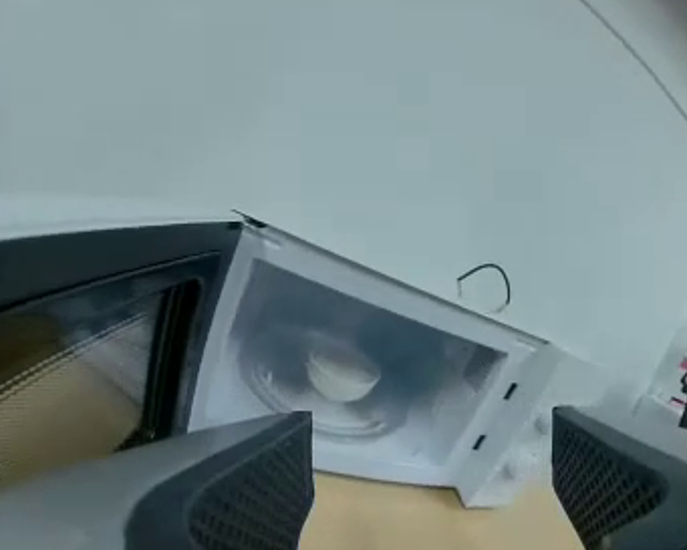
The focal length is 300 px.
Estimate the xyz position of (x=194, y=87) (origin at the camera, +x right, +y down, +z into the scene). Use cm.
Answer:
(-39.2, -44.9, 68.8)

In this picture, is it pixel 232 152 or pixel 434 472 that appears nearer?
pixel 434 472

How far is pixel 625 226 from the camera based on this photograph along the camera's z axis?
80.0 cm

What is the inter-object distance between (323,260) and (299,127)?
587mm

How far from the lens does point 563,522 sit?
0.287 meters

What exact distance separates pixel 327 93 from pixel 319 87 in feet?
0.082

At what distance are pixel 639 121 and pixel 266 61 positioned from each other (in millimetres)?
1285

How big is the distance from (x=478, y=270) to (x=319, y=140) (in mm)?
556

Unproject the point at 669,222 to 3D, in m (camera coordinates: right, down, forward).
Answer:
(1.351, -0.222, 0.796)

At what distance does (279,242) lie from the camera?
0.250 metres

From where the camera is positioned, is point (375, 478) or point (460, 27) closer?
point (375, 478)

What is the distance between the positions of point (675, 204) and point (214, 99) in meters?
1.725

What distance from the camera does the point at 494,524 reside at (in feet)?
0.936

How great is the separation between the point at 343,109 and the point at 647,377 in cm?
175.6

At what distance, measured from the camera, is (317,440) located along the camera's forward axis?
0.313 m

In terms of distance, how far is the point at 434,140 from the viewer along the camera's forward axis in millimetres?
731

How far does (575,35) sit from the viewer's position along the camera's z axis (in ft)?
2.110

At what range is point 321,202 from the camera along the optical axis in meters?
0.764

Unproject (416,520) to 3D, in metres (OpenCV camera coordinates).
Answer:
(0.063, 0.275, 0.282)

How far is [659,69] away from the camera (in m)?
0.644

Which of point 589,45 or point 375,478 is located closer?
point 375,478
